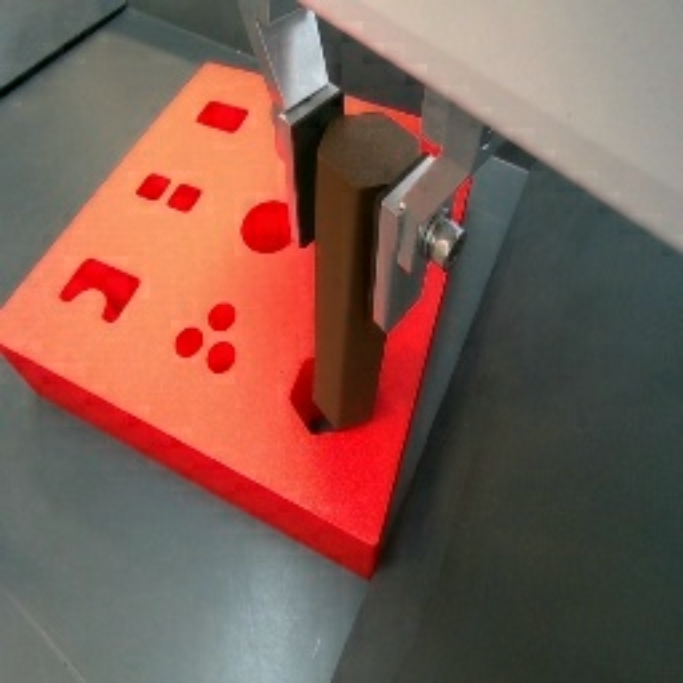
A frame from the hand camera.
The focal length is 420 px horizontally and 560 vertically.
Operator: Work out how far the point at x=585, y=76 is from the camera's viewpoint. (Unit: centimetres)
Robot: 6.0 centimetres
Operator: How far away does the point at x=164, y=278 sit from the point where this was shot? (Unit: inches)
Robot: 9.5 inches
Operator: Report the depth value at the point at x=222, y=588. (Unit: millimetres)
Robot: 213 millimetres
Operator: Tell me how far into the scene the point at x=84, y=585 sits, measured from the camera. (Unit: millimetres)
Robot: 215 millimetres
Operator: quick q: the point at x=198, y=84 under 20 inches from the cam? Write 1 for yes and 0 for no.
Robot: 1
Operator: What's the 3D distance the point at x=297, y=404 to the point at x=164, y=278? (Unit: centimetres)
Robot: 9.8 centimetres
